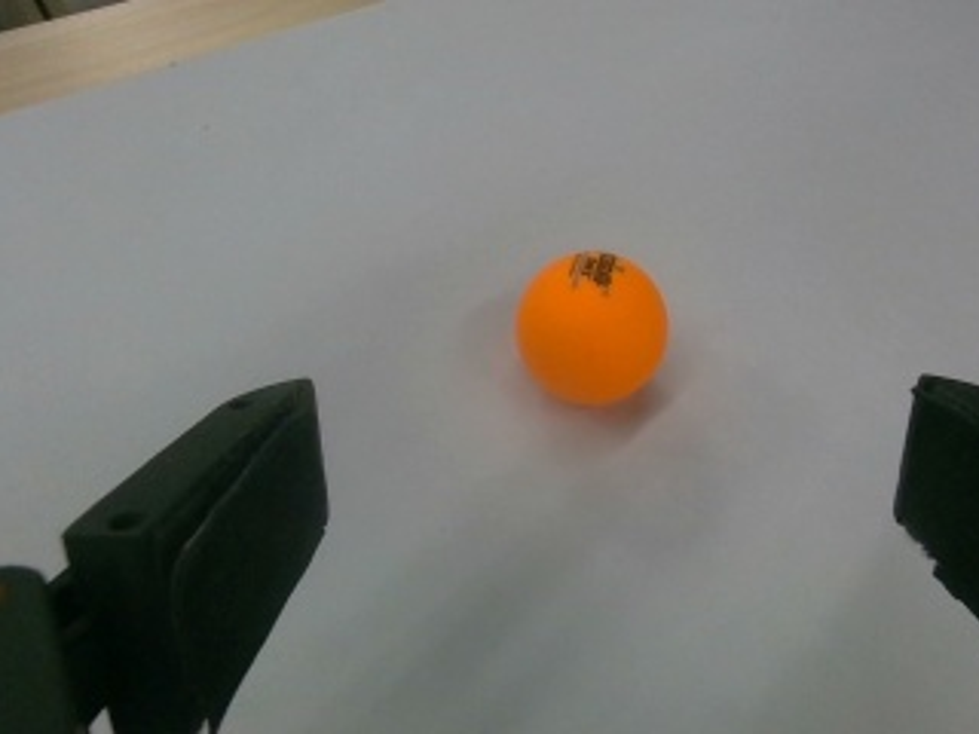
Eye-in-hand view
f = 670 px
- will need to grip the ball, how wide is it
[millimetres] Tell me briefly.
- It's about 37 millimetres across.
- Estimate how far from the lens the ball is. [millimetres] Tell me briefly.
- Looks like 158 millimetres.
